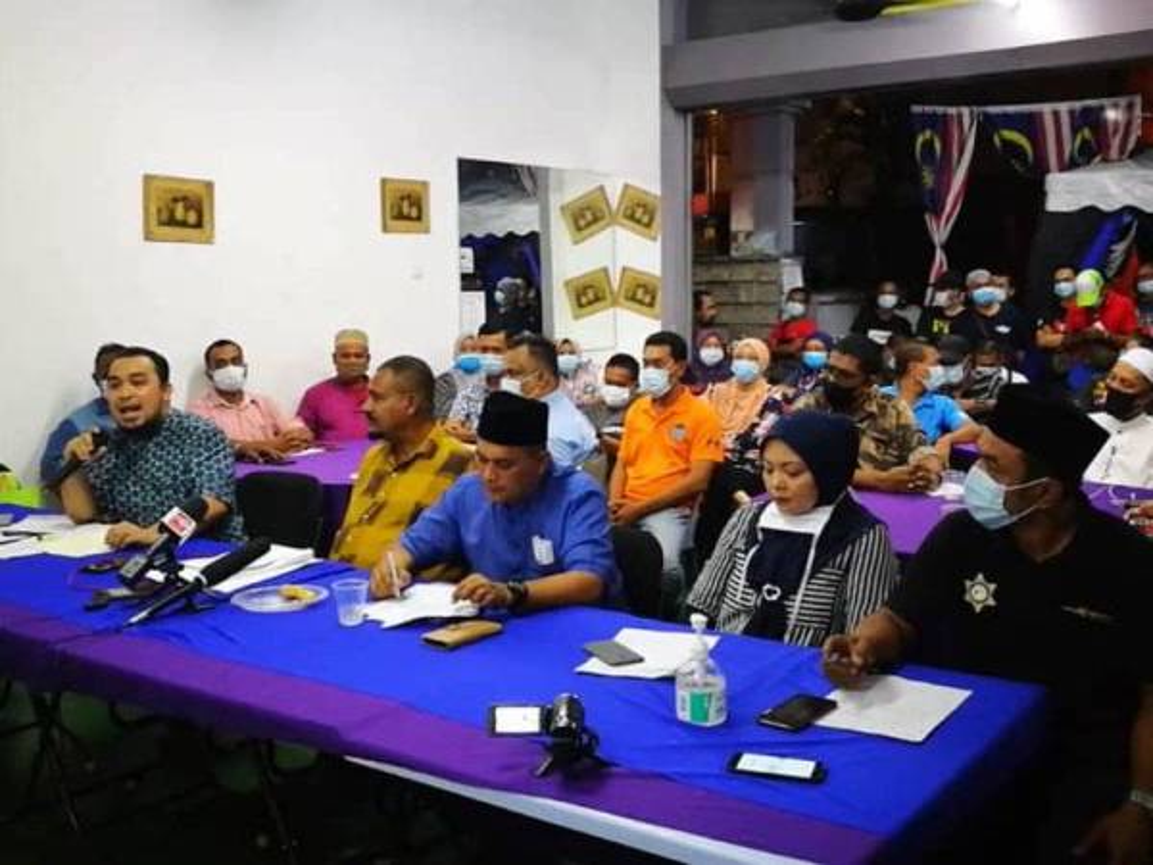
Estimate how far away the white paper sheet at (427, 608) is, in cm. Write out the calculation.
Edge pixels: (364, 618), (474, 603)
True span across the view ≈ 25.3 cm
Apparent span = √((474 - 364)² + (618 - 603)²) = 111 px
Focal length ≈ 1140 px
Depth = focal length × true span / apparent span = 1140 × 25.3 / 111 = 259.8 cm
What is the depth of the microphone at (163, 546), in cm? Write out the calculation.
Edge pixels: (204, 499), (132, 588)
True span across the view ≈ 28.3 cm
Apparent span = √((204 - 132)² + (588 - 499)²) = 114 px
Depth = focal length × true span / apparent span = 1140 × 28.3 / 114 = 283.0 cm
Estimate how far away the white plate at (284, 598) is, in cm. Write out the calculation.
Edge pixels: (231, 603), (327, 594)
True span across the view ≈ 23.1 cm
Apparent span = √((327 - 231)² + (603 - 594)²) = 96 px
Depth = focal length × true span / apparent span = 1140 × 23.1 / 96 = 274.3 cm
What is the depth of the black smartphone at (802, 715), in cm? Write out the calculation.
Edge pixels: (757, 721), (836, 704)
True span across the view ≈ 13.7 cm
Apparent span = √((836 - 757)² + (721 - 704)²) = 81 px
Depth = focal length × true span / apparent span = 1140 × 13.7 / 81 = 192.8 cm
